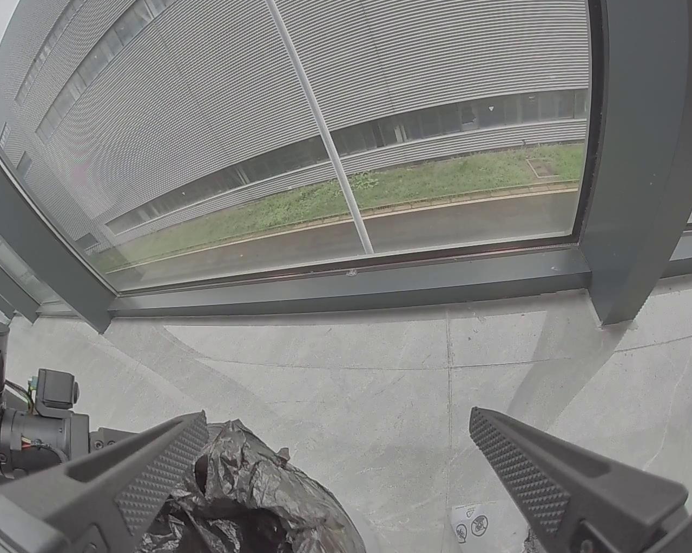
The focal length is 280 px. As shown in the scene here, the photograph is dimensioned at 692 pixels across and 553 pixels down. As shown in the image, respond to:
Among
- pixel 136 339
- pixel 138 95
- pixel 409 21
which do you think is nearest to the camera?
pixel 409 21

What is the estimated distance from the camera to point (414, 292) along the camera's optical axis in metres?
0.48

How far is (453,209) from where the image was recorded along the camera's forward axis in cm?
44.6

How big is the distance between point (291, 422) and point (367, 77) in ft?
1.71

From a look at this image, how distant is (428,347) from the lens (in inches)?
17.21

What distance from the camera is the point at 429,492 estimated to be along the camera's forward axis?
0.30m

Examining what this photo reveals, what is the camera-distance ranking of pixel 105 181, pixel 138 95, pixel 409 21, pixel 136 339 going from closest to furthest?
pixel 409 21
pixel 138 95
pixel 105 181
pixel 136 339

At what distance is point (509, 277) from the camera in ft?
1.39

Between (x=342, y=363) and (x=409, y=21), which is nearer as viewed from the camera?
(x=409, y=21)

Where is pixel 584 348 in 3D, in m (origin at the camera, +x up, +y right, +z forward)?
(-0.108, 0.357, 0.340)

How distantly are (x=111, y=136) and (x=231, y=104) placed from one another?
289 mm

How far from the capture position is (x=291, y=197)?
475 millimetres

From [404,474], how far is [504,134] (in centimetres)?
48.3

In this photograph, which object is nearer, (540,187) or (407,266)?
(540,187)

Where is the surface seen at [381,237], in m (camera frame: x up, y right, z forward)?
(0.072, 0.066, 0.511)

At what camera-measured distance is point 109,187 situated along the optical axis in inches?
19.69

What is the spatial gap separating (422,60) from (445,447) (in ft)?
1.64

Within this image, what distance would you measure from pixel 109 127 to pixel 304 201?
42.2 centimetres

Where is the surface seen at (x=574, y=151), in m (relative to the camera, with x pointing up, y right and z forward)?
(0.184, 0.342, 0.328)

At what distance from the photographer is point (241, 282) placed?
639mm

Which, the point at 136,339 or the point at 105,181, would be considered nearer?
the point at 105,181

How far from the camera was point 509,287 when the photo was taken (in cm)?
42.7

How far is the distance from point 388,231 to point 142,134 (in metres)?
0.49
